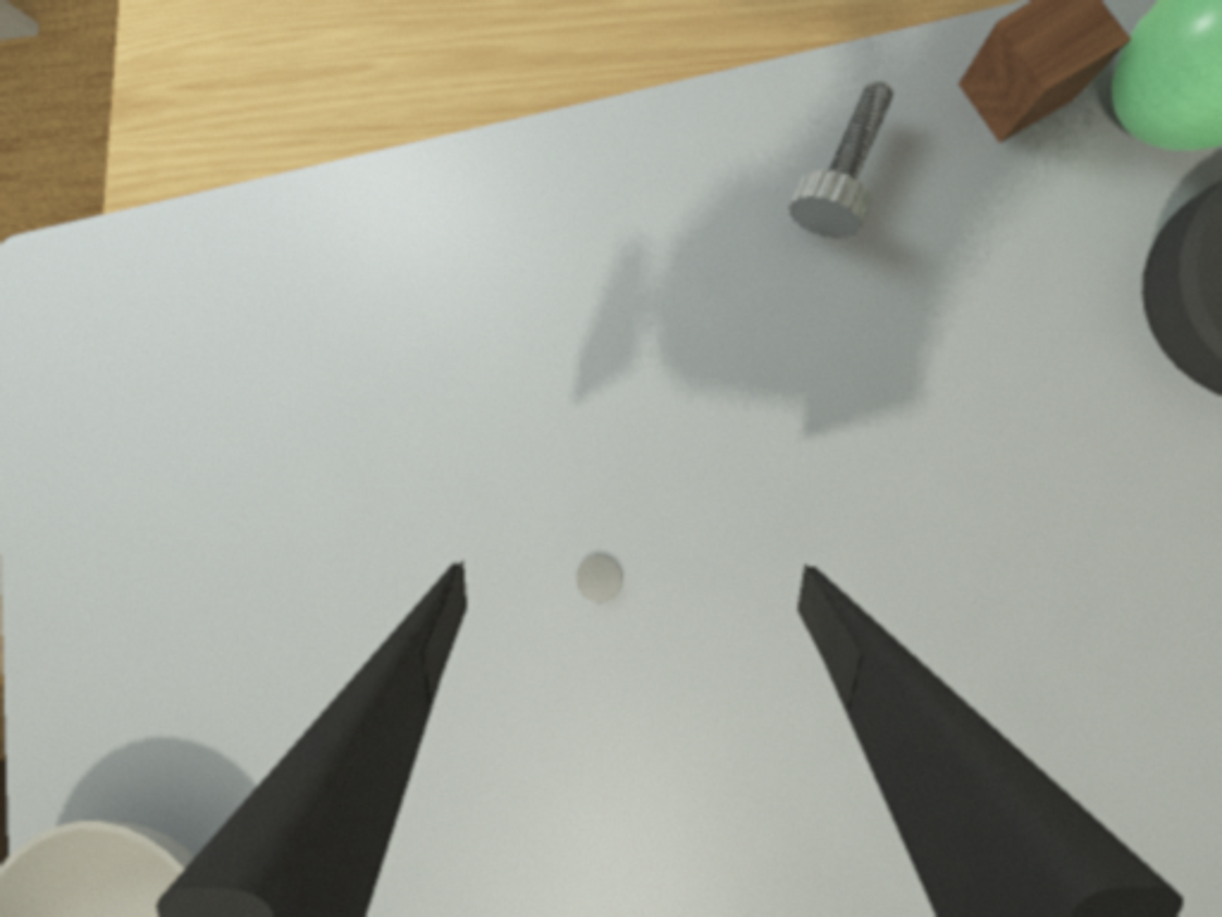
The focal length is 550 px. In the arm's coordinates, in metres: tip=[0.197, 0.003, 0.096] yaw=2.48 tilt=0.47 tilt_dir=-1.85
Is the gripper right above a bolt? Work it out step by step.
Bolt: pixel (836, 192)
Spot straight below the gripper: (657, 553)
Error right in the picture ~ 0.067 m
Error up in the picture ~ 0.137 m
Picture right, in the arm's axes = (cos(yaw), sin(yaw)) = (cos(2.48), sin(2.48)) = (-0.789, 0.614)
Picture up, in the arm's axes = (-sin(yaw), cos(yaw)) = (-0.614, -0.789)
Move = error right * picture right + error up * picture up = 0.067 * (-0.789, 0.614) + 0.137 * (-0.614, -0.789) = (-0.137, -0.067) m
New position = tip + move = (0.197, 0.003) + (-0.137, -0.067) = (0.060, -0.064) m
Distance to move = sqrt((-0.137)**2 + (-0.067)**2) = 0.153 m
Lined up (within 0.02 m)? 0.153 >= 0.02, so no
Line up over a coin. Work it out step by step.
Coin: pixel (600, 579)
Spot straight below the gripper: (657, 553)
Error right in the picture ~ -0.024 m
Error up in the picture ~ -0.011 m
Picture right, in the arm's axes = (cos(yaw), sin(yaw)) = (cos(2.48), sin(2.48)) = (-0.789, 0.614)
Picture up, in the arm's axes = (-sin(yaw), cos(yaw)) = (-0.614, -0.789)
Move = error right * picture right + error up * picture up = -0.024 * (-0.789, 0.614) + (-0.011) * (-0.614, -0.789) = (0.026, -0.006) m
New position = tip + move = (0.197, 0.003) + (0.026, -0.006) = (0.223, -0.003) m
Distance to move = sqrt(0.026**2 + (-0.006)**2) = 0.027 m
Lined up before the move (within 0.02 m)? 0.027 >= 0.02, so no
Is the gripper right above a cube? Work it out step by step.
Cube: pixel (1039, 60)
Spot straight below the gripper: (657, 553)
Error right in the picture ~ 0.133 m
Error up in the picture ~ 0.177 m
Picture right, in the arm's axes = (cos(yaw), sin(yaw)) = (cos(2.48), sin(2.48)) = (-0.789, 0.614)
Picture up, in the arm's axes = (-sin(yaw), cos(yaw)) = (-0.614, -0.789)
Move = error right * picture right + error up * picture up = 0.133 * (-0.789, 0.614) + 0.177 * (-0.614, -0.789) = (-0.214, -0.058) m
New position = tip + move = (0.197, 0.003) + (-0.214, -0.058) = (-0.017, -0.055) m
Distance to move = sqrt((-0.214)**2 + (-0.058)**2) = 0.222 m
Lined up (within 0.02 m)? 0.222 >= 0.02, so no
